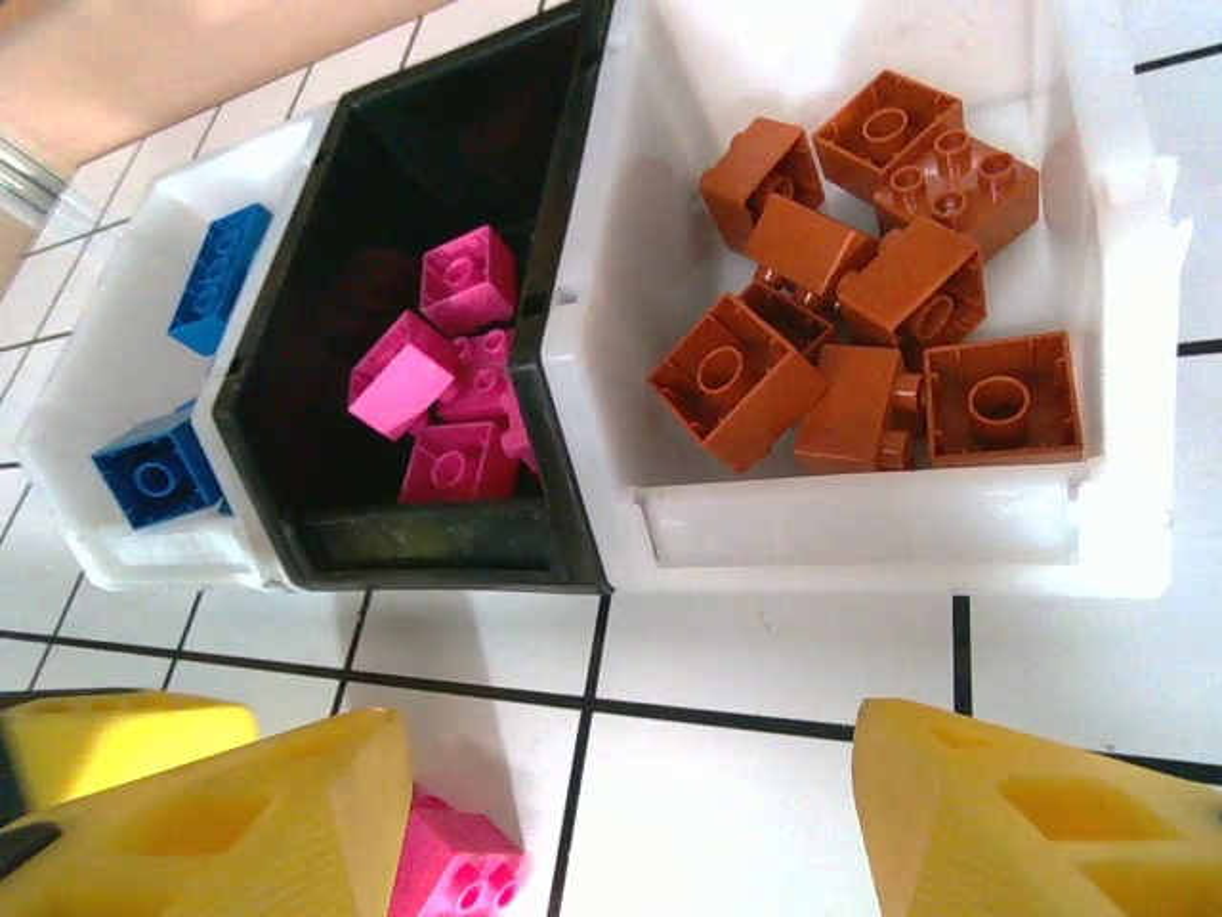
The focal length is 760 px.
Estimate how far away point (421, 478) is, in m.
0.25
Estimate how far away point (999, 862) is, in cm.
5.9
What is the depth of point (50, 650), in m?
0.36
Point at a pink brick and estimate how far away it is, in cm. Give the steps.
Location: (468, 281)
Opposite edges: (421, 298), (515, 267)
Apparent size = sqrt((515 - 421)**2 + (298 - 267)**2) = 99 px
True size ~ 3.9 cm
Depth = focal length * true size / apparent size = 760 * 3.9 / 99 = 29.9 cm
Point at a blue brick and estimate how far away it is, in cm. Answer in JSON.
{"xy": [231, 239], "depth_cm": 33.6}
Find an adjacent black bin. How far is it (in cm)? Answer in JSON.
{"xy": [464, 142], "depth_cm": 28.6}
